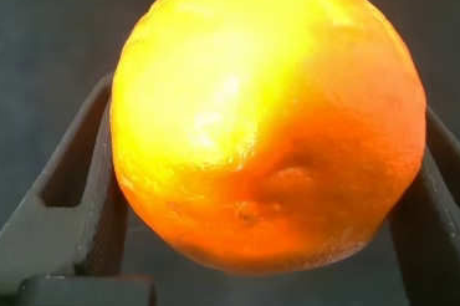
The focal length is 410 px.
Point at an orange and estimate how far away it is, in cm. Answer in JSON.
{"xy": [269, 97], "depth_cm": 6.6}
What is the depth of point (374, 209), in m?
0.08
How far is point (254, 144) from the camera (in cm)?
6.6
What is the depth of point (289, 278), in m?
0.30
